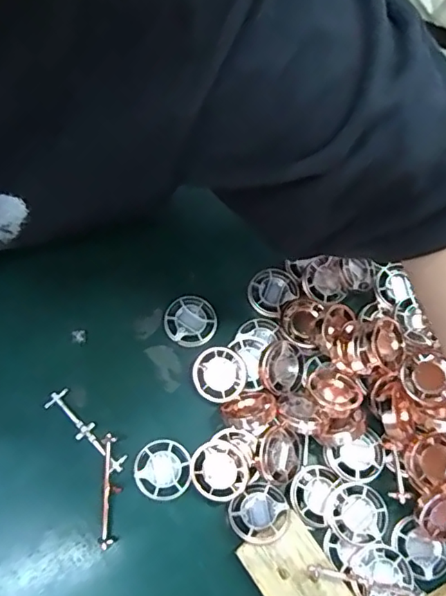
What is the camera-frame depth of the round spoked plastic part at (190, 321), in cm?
40.4
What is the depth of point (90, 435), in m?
0.370
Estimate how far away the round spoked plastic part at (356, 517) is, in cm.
35.2
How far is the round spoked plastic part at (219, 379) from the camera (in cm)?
38.2
